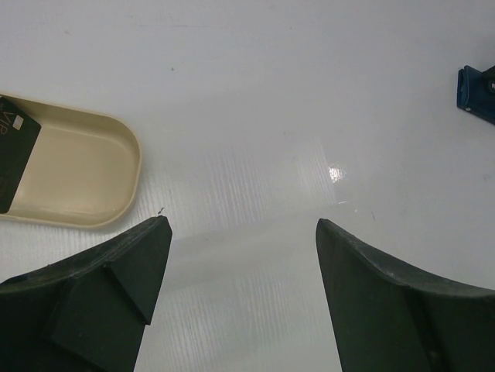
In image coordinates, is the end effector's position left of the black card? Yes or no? no
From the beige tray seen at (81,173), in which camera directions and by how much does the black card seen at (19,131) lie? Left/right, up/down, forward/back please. left: 1.4 inches, up: 1.4 inches, back: 1.3 inches
